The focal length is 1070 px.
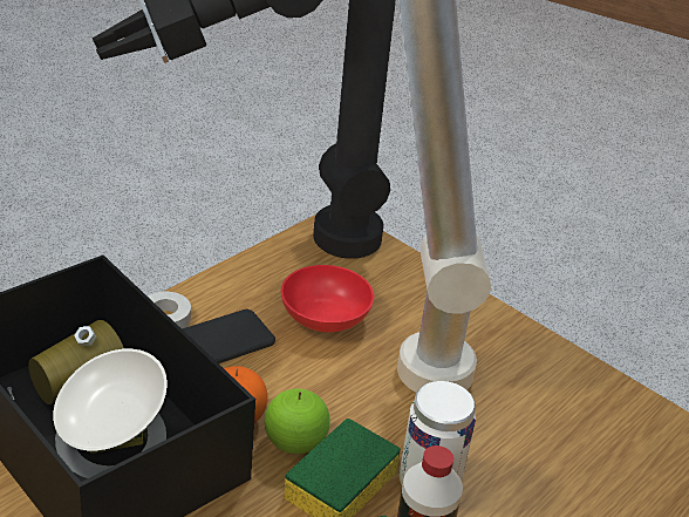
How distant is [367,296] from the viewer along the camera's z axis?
140.9 cm

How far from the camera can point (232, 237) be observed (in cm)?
266.4

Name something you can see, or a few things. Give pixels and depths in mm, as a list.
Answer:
- sponge (341, 474): 1140 mm
- bowl (110, 400): 1132 mm
- bottle (429, 501): 1045 mm
- jar (439, 424): 1097 mm

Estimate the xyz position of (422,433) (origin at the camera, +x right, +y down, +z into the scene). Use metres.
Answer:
(0.081, 0.181, 1.111)

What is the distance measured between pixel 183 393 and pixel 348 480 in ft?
0.73

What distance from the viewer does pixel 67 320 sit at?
4.218 feet

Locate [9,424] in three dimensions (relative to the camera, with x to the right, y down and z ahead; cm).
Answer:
(-33.7, 16.8, 109.2)

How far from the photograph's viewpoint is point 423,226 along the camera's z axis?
2.78 m

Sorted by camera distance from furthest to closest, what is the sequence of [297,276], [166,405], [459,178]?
[297,276], [166,405], [459,178]

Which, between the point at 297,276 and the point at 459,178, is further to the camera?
the point at 297,276

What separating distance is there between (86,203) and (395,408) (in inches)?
64.64

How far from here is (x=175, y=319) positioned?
4.425 ft

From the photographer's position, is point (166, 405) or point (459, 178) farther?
point (166, 405)

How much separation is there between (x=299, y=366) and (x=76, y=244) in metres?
1.40

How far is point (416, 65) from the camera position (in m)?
1.06

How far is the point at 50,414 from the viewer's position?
1221 mm

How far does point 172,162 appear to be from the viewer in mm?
2923

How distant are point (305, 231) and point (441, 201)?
0.44 m
